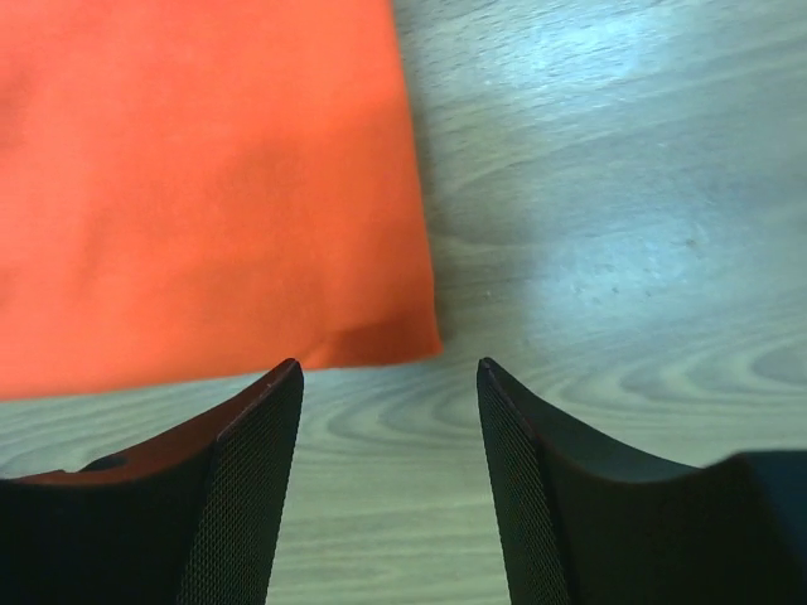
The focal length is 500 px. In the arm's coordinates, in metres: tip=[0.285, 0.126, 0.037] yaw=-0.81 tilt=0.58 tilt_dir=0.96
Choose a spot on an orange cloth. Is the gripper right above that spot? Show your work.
Orange cloth: at (211, 213)
Spot straight below the gripper: (397, 341)
Offset right in the image ≈ -0.059 m
Offset up in the image ≈ 0.044 m
Image right, in the arm's axes = (cos(yaw), sin(yaw)) = (cos(-0.81), sin(-0.81)) = (0.689, -0.724)
Image up, in the arm's axes = (-sin(yaw), cos(yaw)) = (0.724, 0.689)
Move = offset right × image right + offset up × image up = -0.059 × (0.689, -0.724) + 0.044 × (0.724, 0.689) = (-0.009, 0.073) m
Target = tip + move = (0.285, 0.126) + (-0.009, 0.073) = (0.276, 0.199) m
Length of the move = √((-0.009)² + 0.073²) = 0.074 m
Lined up (within 0.02 m)? 0.074 ≥ 0.02, so no
